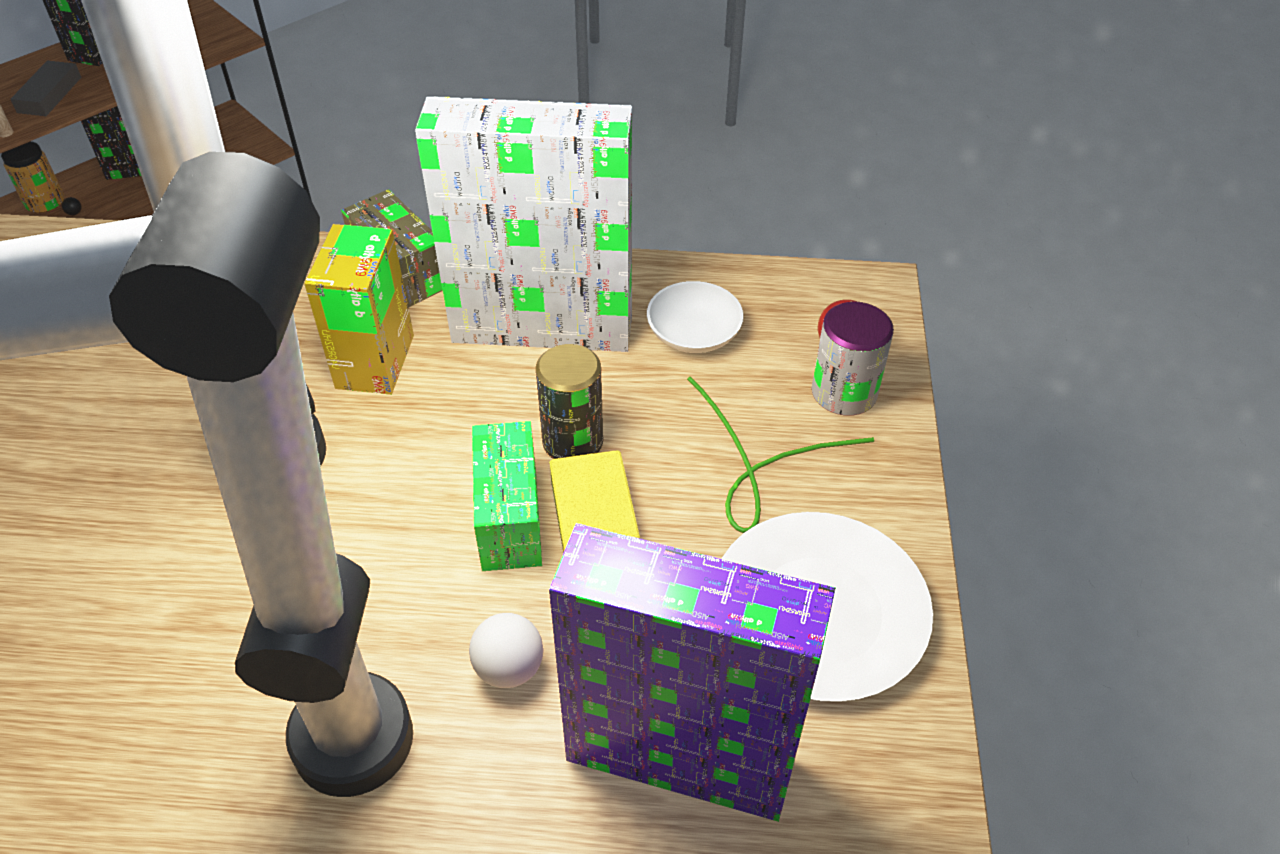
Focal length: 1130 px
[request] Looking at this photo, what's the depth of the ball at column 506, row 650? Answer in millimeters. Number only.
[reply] 987
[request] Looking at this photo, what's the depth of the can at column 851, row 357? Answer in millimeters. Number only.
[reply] 1178
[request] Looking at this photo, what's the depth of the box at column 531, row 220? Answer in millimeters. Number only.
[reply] 1174
